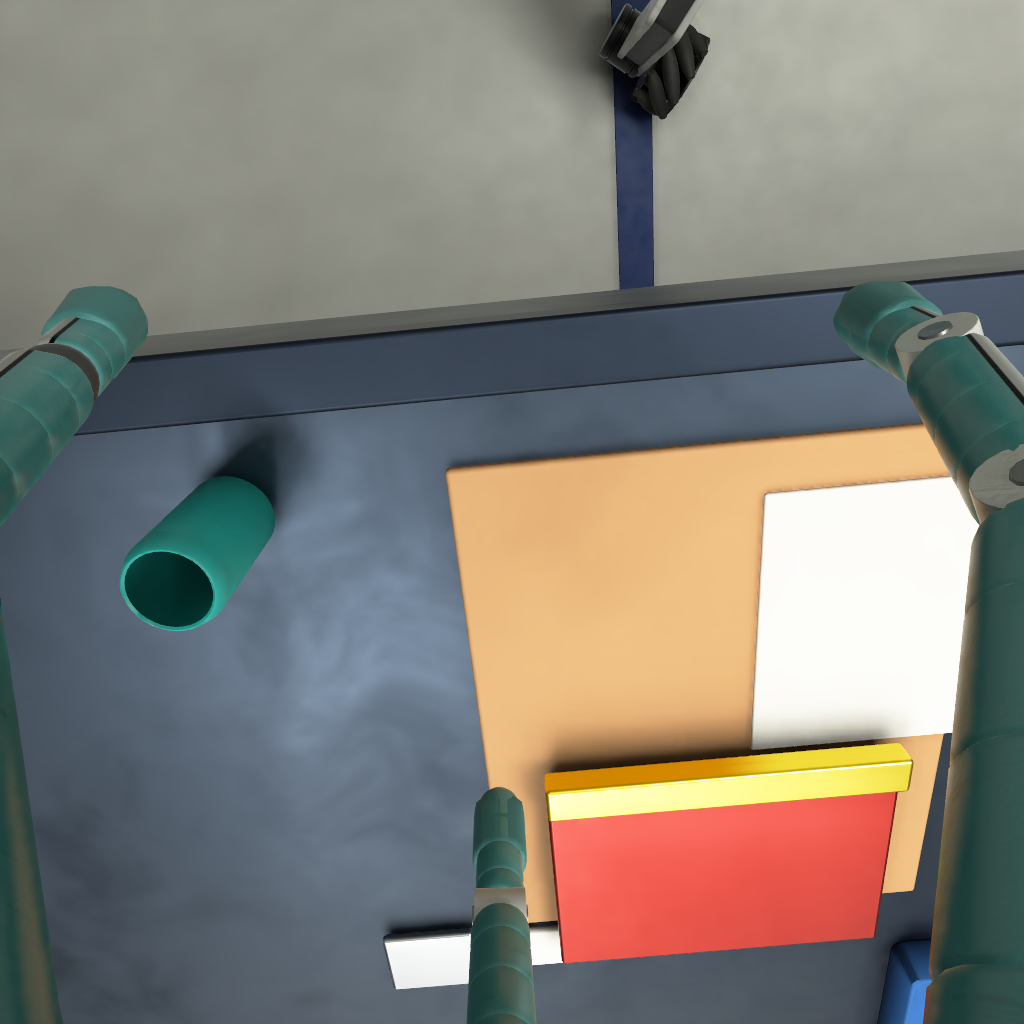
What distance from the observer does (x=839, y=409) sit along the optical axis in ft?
0.826

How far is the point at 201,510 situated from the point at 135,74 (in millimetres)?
957

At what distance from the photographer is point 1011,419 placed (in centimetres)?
9.1

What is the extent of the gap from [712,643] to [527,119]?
86.8 cm

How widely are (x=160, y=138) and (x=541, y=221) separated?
516mm

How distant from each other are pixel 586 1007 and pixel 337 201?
0.951 metres

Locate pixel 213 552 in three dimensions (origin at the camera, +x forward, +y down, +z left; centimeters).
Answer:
(21.4, 1.2, 9.1)

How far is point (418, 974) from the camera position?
357 millimetres

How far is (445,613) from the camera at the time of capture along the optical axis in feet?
0.924

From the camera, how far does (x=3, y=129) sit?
0.925 metres

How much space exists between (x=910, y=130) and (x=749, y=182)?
8.62 inches

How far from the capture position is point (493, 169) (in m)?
0.957

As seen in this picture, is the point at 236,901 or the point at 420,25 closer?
the point at 236,901

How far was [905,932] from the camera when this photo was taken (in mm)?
364

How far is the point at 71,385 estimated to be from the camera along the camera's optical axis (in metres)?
0.112

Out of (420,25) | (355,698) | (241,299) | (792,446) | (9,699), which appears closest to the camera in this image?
(9,699)

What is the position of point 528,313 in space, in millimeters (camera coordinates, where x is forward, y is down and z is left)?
(243, -68, -6)

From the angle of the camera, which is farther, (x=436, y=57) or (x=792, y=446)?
(x=436, y=57)

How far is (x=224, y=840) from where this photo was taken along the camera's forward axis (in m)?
0.328

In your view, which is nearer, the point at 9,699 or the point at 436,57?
the point at 9,699

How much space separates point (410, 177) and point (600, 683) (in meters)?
0.867

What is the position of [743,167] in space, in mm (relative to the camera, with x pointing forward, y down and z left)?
(963, -470, -316)

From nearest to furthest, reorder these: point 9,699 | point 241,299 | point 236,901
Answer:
point 9,699, point 236,901, point 241,299
